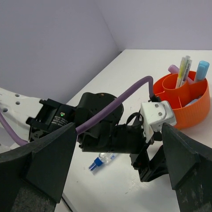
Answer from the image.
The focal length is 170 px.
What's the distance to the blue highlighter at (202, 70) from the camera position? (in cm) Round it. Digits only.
40
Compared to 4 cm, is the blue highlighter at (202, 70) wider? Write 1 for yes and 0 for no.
0
